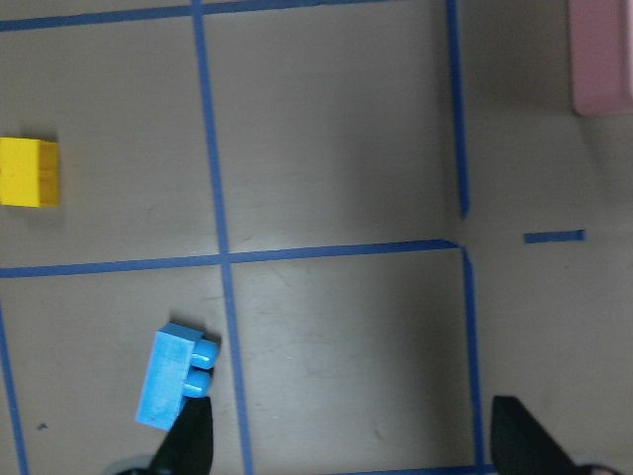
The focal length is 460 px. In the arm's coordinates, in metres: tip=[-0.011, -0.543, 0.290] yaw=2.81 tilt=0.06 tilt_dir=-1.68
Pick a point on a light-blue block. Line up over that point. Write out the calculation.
Light-blue block: pixel (181, 350)
Going straight down, the gripper lands at: (337, 279)
Error right in the picture ≈ -0.150 m
Error up in the picture ≈ -0.062 m
Picture right, in the arm's axes = (cos(yaw), sin(yaw)) = (cos(2.81), sin(2.81)) = (-0.946, 0.326)
Picture up, in the arm's axes = (-sin(yaw), cos(yaw)) = (-0.326, -0.946)
Move = error right × picture right + error up × picture up = -0.150 × (-0.946, 0.326) + (-0.062) × (-0.326, -0.946) = (0.162, 0.010) m
New position = tip + move = (-0.011, -0.543) + (0.162, 0.010) = (0.151, -0.533) m
Distance to move = √(0.162² + 0.010²) = 0.162 m
Lined up already (within 0.02 m)? 0.162 ≥ 0.02, so no
